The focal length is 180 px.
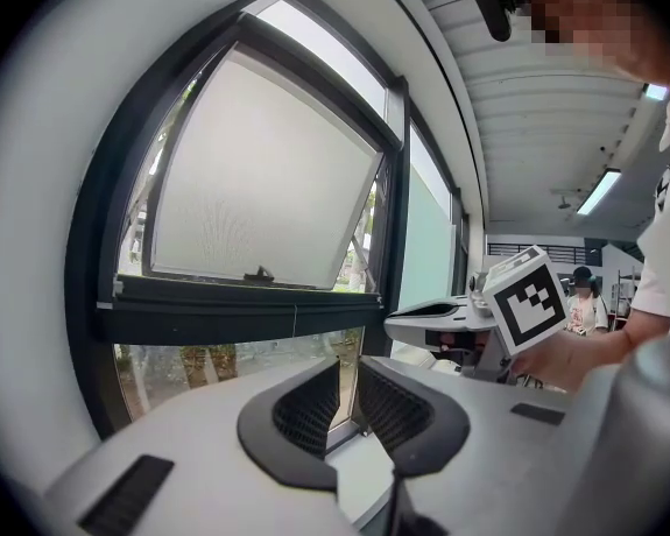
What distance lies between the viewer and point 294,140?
57.7cm

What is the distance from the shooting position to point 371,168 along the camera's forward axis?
0.827 meters

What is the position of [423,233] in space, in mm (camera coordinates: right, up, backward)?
(681, 271, -1250)

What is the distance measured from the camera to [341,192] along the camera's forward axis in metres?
0.798

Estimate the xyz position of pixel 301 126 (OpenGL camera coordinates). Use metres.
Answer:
(-0.135, 0.539, -0.566)

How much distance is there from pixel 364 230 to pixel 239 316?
68.2 centimetres

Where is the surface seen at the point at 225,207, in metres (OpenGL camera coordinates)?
(-0.376, 0.206, -0.541)

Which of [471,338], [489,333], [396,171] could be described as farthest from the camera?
[396,171]

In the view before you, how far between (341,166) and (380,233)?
358mm

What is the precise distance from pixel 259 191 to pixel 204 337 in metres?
0.503

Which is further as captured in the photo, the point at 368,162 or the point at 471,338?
the point at 368,162

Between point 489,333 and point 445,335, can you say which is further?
point 445,335

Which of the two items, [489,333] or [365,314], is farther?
[365,314]

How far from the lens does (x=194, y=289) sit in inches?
11.38

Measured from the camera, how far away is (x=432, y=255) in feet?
4.755

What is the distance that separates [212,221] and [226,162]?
0.665 feet

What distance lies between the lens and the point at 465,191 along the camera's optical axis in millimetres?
2002

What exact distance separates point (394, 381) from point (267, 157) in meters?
0.711

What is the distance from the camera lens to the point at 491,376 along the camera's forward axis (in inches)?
4.77

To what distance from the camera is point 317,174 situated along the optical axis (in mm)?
690

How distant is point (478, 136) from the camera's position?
3.773 ft

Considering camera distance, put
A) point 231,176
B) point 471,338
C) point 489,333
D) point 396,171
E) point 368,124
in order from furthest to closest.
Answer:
1. point 396,171
2. point 368,124
3. point 231,176
4. point 471,338
5. point 489,333

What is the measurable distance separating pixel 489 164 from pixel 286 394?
2.882m
